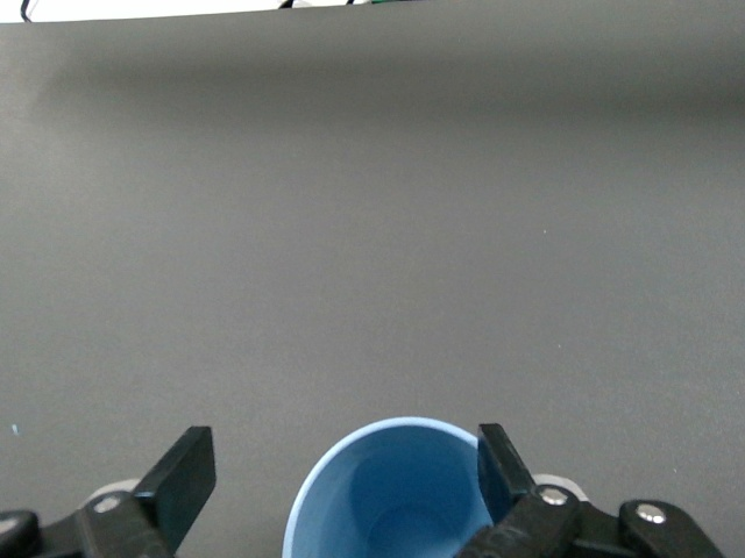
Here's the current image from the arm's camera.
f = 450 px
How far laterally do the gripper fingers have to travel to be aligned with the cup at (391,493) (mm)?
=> Probably 18mm right.
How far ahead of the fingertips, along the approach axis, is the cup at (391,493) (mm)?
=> 51mm or so.
